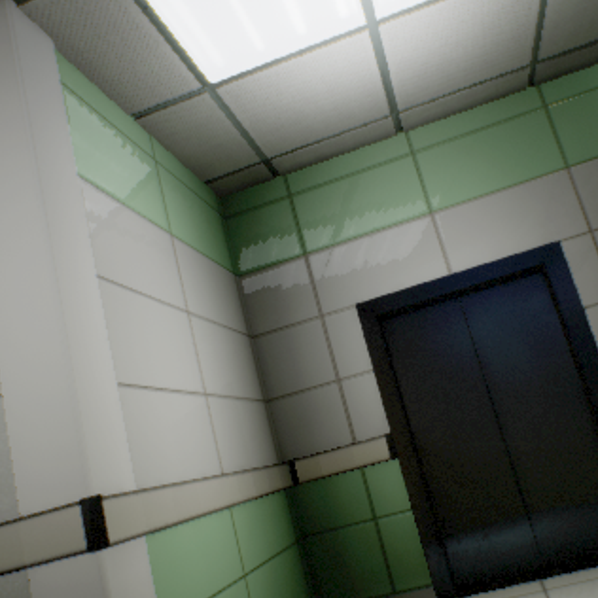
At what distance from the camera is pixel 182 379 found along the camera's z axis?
10.7 ft

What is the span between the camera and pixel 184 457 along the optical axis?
118 inches

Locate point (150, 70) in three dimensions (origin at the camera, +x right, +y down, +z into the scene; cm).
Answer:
(-78, -121, 340)

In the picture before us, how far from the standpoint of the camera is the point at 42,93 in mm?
2794

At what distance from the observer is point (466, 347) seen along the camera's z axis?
4280mm

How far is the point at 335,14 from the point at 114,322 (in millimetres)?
1976

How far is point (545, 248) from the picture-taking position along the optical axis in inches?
162

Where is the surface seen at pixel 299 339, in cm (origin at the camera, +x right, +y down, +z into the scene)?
(2, 32, 453)

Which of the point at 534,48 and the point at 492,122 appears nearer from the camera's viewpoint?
the point at 534,48

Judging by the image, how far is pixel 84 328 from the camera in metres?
2.49

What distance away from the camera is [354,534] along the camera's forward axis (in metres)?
4.13

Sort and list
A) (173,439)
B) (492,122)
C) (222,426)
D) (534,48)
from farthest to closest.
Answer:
1. (492,122)
2. (534,48)
3. (222,426)
4. (173,439)

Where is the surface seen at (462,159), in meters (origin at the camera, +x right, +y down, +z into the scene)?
(1.23, -1.02, 4.47)

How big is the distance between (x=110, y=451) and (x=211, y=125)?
234 cm

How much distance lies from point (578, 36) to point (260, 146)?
7.37ft

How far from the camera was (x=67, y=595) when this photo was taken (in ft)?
7.01

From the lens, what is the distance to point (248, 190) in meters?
4.91

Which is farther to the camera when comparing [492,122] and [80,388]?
[492,122]

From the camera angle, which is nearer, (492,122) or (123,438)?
(123,438)

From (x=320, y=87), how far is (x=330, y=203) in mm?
1016

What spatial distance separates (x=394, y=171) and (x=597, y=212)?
1479 mm

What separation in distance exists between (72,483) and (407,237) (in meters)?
2.98

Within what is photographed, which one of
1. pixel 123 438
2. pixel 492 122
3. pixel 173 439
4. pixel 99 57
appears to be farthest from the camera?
pixel 492 122
